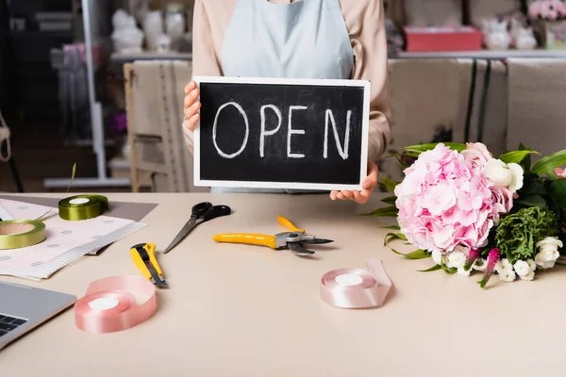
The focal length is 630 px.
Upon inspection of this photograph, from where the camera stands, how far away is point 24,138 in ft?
17.1

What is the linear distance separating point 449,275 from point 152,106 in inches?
56.6

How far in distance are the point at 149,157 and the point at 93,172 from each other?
2.29 m

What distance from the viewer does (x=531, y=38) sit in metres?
3.54

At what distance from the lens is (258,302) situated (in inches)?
34.1

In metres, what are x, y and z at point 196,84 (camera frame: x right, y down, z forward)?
(-0.15, -0.18, 1.10)

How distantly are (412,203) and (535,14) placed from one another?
301cm

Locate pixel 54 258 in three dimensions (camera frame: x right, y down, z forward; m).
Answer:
(-0.37, 0.11, 1.01)

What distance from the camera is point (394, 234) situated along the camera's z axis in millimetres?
1109

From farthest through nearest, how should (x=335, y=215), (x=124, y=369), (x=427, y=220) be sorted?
(x=335, y=215) → (x=427, y=220) → (x=124, y=369)

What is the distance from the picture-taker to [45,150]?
4.84 m

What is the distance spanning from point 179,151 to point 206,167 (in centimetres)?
107

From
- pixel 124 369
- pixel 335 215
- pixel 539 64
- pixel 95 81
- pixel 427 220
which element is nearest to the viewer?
pixel 124 369

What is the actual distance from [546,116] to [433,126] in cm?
37

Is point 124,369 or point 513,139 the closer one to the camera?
point 124,369

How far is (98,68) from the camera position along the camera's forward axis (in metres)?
3.88

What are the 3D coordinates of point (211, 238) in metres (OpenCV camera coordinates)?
(-0.13, 0.09, 1.11)

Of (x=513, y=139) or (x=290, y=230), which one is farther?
(x=513, y=139)

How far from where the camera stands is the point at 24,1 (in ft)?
18.6

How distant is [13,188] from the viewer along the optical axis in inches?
156

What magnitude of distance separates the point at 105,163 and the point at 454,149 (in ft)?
10.7

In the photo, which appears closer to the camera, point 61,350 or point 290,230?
point 61,350

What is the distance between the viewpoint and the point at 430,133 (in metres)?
2.19
